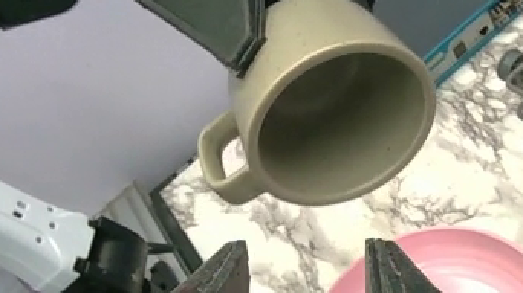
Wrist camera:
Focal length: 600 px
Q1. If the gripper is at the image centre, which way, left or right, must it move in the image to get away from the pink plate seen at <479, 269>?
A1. left

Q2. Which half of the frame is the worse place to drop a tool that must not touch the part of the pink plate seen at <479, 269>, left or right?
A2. right

